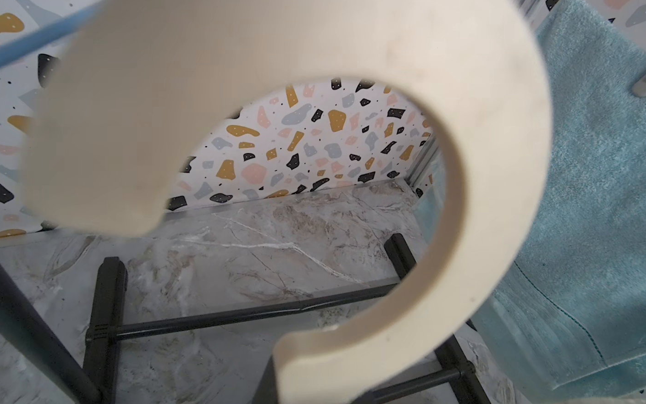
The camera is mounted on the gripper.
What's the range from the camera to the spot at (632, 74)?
Maybe 25.8 centimetres.
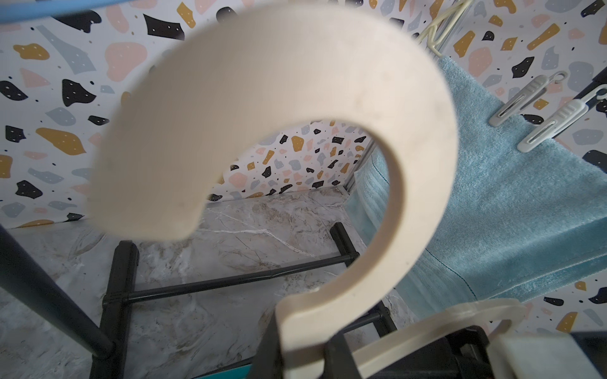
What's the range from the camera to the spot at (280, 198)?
Maybe 73.0 centimetres.
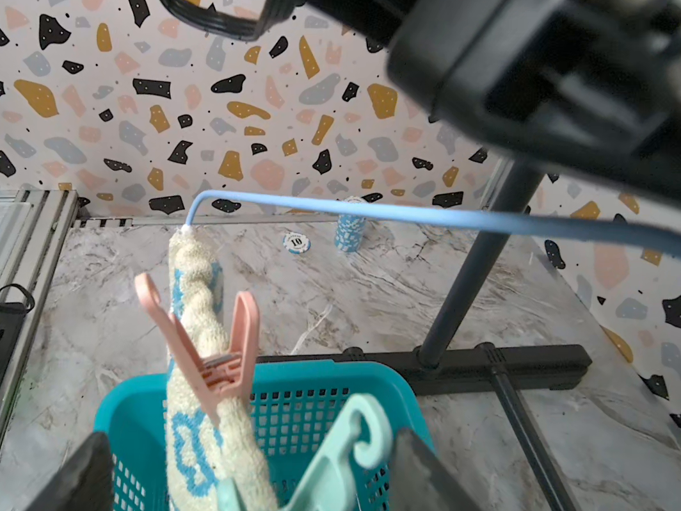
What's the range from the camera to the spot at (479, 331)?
Maybe 61.2 centimetres.
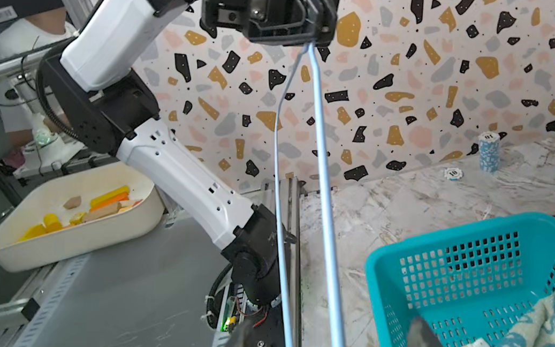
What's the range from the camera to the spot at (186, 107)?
Maybe 82.0 centimetres.
